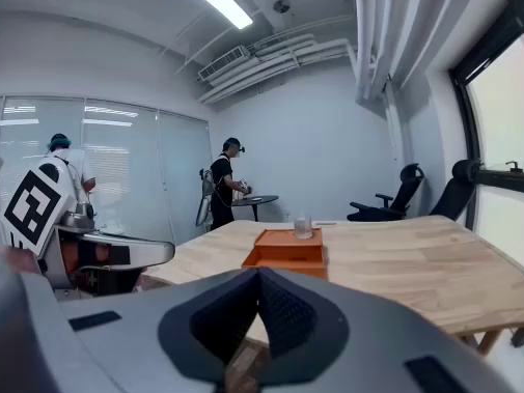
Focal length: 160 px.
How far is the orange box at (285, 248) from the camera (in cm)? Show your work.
Physical size ~ 24.3 cm
Endpoints: (254, 244), (323, 254)
Size in pixels = sqrt((323 - 254)**2 + (254 - 244)**2) = 70 px
Depth = focal length * physical size / size in pixels = 160 * 24.3 / 70 = 55.5 cm
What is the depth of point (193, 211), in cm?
262.6
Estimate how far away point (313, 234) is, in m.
0.566
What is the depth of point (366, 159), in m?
1.952
